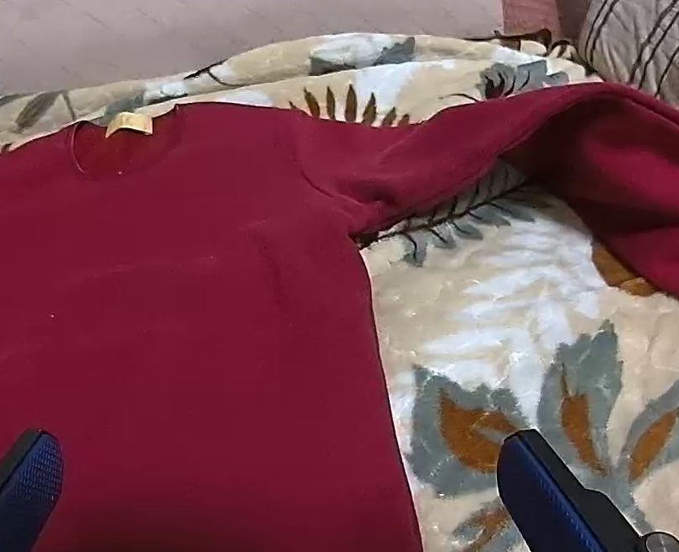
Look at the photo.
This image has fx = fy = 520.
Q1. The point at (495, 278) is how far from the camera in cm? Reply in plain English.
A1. I'd say 27.7 centimeters.

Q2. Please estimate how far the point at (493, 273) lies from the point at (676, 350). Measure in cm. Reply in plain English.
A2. It comes to 11.2 centimeters.

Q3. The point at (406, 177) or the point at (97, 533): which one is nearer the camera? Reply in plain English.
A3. It's the point at (97, 533).

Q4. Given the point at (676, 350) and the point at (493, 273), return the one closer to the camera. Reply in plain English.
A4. It looks like the point at (676, 350) is nearer.

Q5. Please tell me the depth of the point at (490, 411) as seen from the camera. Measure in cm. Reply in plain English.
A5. Maybe 21.7 centimeters.

